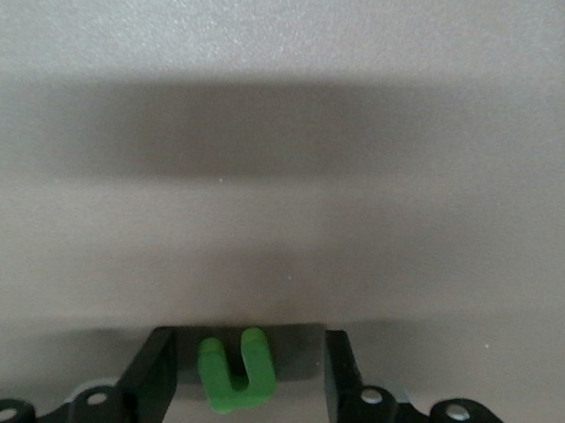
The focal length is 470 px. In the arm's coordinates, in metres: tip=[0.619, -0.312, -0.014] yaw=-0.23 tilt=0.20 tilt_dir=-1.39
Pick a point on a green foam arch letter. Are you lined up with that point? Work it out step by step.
Green foam arch letter: at (237, 395)
Spot straight below the gripper: (247, 353)
Gap right in the picture ≈ -0.004 m
Gap up in the picture ≈ -0.001 m
Picture right, in the arm's axes = (cos(yaw), sin(yaw)) = (cos(-0.23), sin(-0.23)) = (0.974, -0.228)
Picture up, in the arm's axes = (-sin(yaw), cos(yaw)) = (0.228, 0.974)
Move = gap right × picture right + gap up × picture up = -0.004 × (0.974, -0.228) + (-0.001) × (0.228, 0.974) = (-0.004, 0.000) m
New position = tip + move = (0.619, -0.312) + (-0.004, 0.000) = (0.615, -0.312) m
Length of the move = √((-0.004)² + 0.000²) = 0.004 m
Lined up (within 0.02 m)? 0.004 < 0.02, so yes
